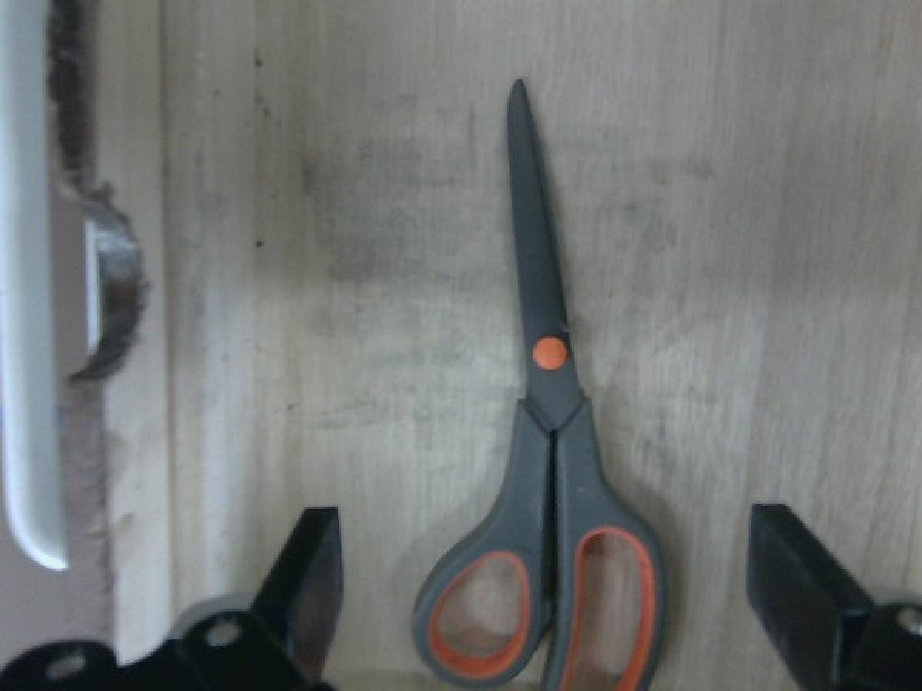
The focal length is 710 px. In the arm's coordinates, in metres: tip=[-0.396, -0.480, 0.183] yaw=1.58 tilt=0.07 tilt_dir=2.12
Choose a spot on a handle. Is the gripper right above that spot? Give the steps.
Handle: pixel (509, 537)
Spot straight below the gripper: (522, 522)
Error right in the picture: about -0.003 m
Error up in the picture: about -0.004 m
Picture right, in the arm's axes = (cos(yaw), sin(yaw)) = (cos(1.58), sin(1.58)) = (-0.009, 1.000)
Picture up, in the arm's axes = (-sin(yaw), cos(yaw)) = (-1.000, -0.009)
Move = error right * picture right + error up * picture up = -0.003 * (-0.009, 1.000) + (-0.004) * (-1.000, -0.009) = (0.004, -0.003) m
New position = tip + move = (-0.396, -0.480) + (0.004, -0.003) = (-0.392, -0.483) m
Distance to move = sqrt(0.004^2 + (-0.003)^2) = 0.005 m
Lined up (within 0.02 m)? 0.005 < 0.02, so yes
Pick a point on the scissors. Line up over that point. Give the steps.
Scissors: pixel (554, 509)
Spot straight below the gripper: (522, 522)
Error right in the picture: about 0.010 m
Error up in the picture: about 0.003 m
Picture right, in the arm's axes = (cos(yaw), sin(yaw)) = (cos(1.58), sin(1.58)) = (-0.009, 1.000)
Picture up, in the arm's axes = (-sin(yaw), cos(yaw)) = (-1.000, -0.009)
Move = error right * picture right + error up * picture up = 0.010 * (-0.009, 1.000) + 0.003 * (-1.000, -0.009) = (-0.003, 0.010) m
New position = tip + move = (-0.396, -0.480) + (-0.003, 0.010) = (-0.399, -0.470) m
Distance to move = sqrt((-0.003)^2 + 0.010^2) = 0.010 m
Lined up before the move (within 0.02 m)? 0.010 < 0.02, so yes
